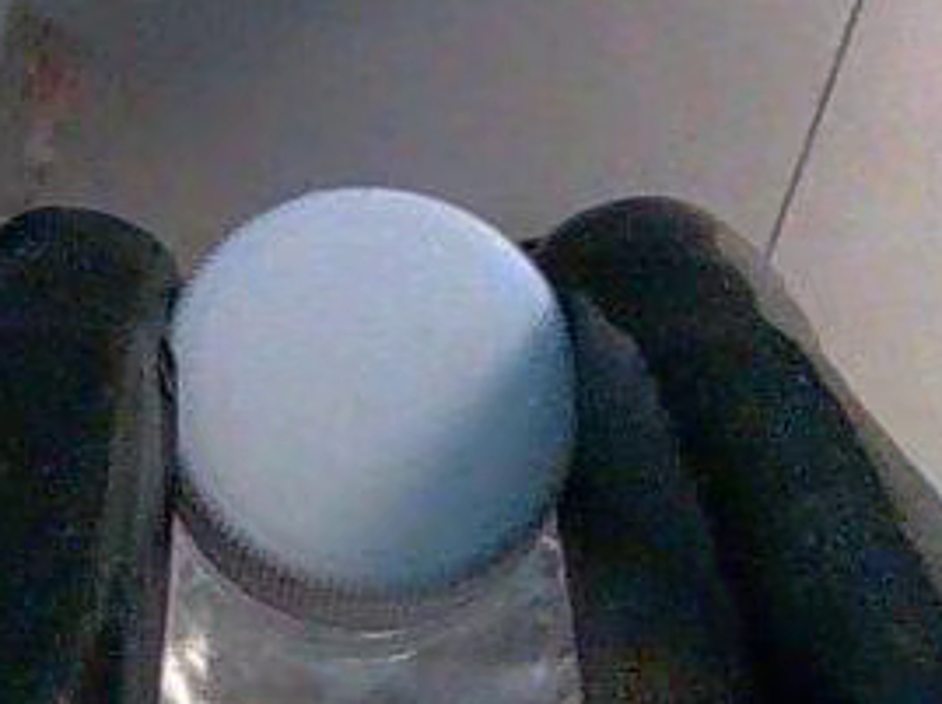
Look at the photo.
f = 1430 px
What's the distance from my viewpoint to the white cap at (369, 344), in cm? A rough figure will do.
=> 9 cm.
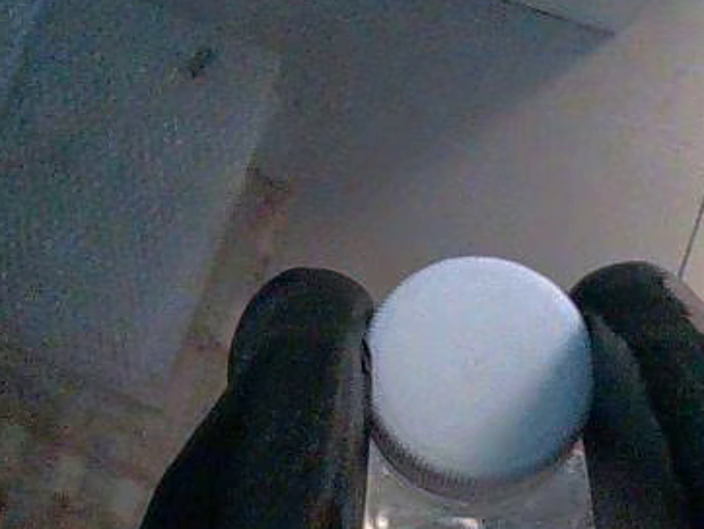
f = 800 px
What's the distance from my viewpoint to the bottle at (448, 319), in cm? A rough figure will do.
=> 9 cm.
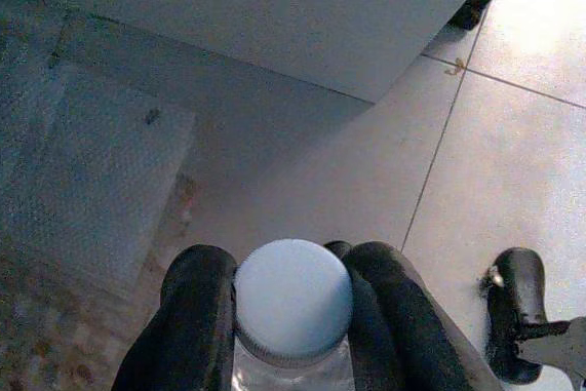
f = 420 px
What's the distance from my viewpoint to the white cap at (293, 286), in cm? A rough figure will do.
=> 9 cm.
